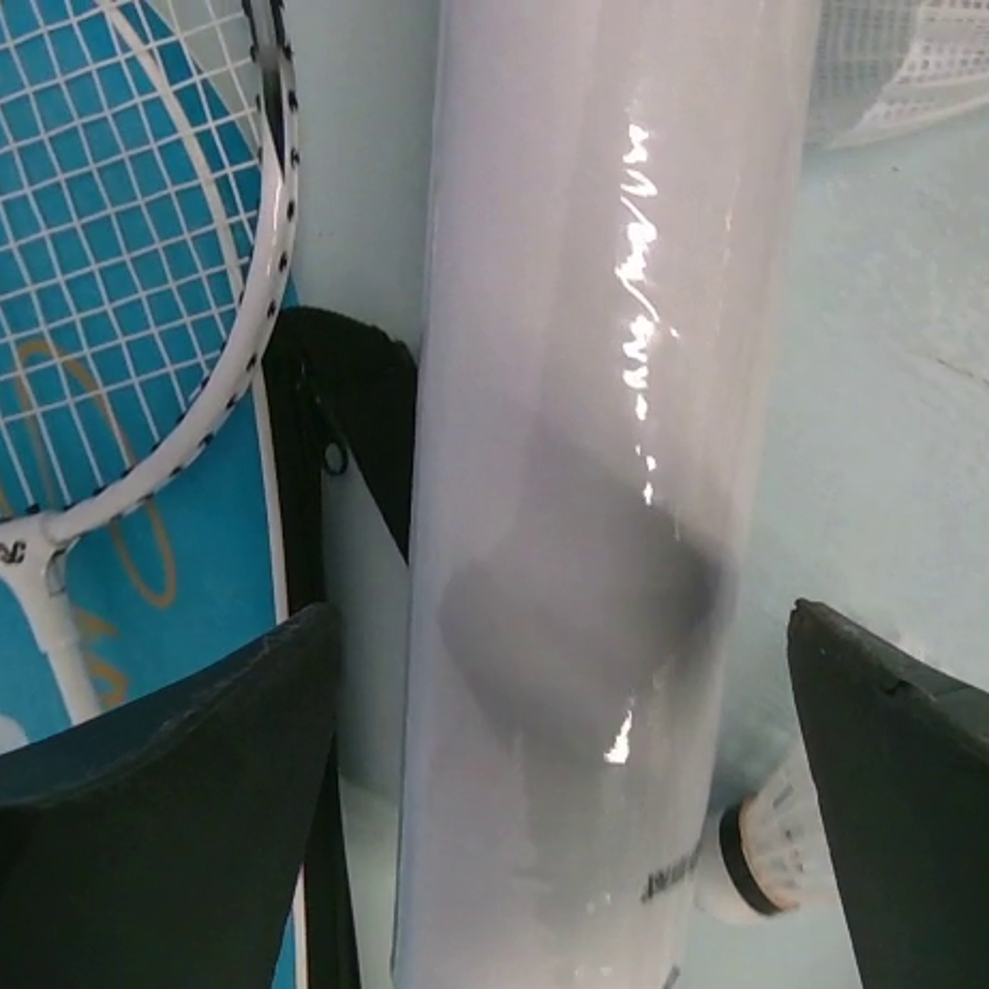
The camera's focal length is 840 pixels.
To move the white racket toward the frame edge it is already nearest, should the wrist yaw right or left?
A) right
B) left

A

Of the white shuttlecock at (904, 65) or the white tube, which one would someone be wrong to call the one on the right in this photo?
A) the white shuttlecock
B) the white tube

B

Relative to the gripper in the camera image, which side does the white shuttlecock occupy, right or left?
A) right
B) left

A

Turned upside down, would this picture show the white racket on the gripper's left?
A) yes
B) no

B

